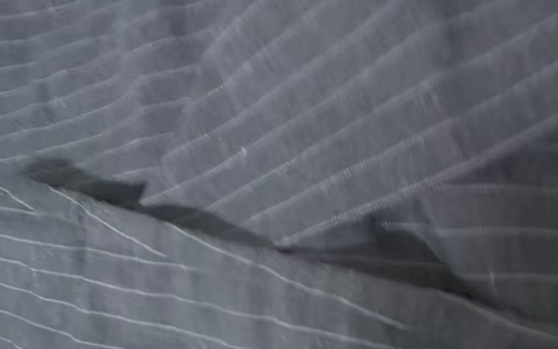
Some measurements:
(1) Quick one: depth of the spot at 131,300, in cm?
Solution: 18.0 cm.
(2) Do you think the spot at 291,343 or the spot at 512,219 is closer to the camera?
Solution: The spot at 512,219.
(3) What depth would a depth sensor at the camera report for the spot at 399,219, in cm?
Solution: 13.0 cm.
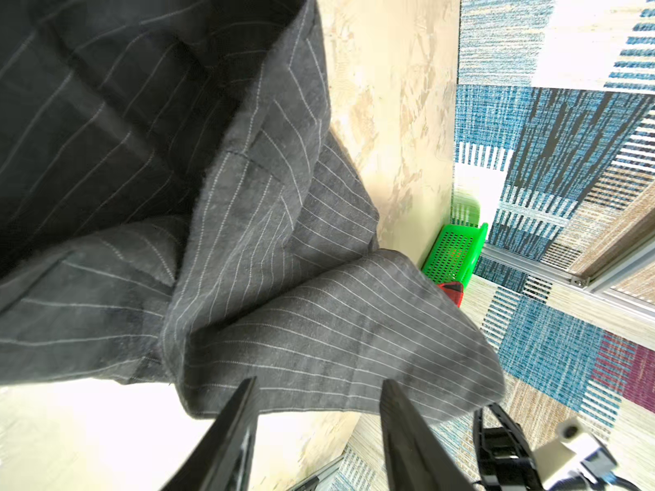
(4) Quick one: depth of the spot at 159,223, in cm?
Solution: 11.0 cm.
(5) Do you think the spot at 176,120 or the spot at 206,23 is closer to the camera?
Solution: The spot at 206,23.
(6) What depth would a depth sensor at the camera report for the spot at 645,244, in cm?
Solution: 54.6 cm.
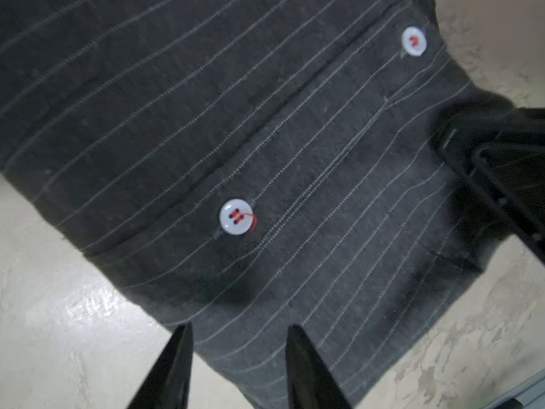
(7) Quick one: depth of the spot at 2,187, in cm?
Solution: 11.8 cm.
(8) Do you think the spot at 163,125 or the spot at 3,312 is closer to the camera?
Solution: The spot at 163,125.
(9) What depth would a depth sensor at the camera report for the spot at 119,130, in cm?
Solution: 8.5 cm.
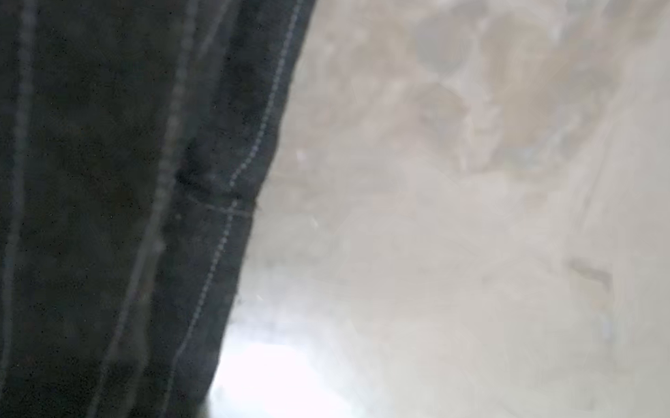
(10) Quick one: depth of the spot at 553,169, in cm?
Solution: 11.6 cm.
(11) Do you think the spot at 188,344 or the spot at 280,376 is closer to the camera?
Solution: The spot at 188,344.
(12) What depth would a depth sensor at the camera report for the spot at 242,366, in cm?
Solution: 9.4 cm.
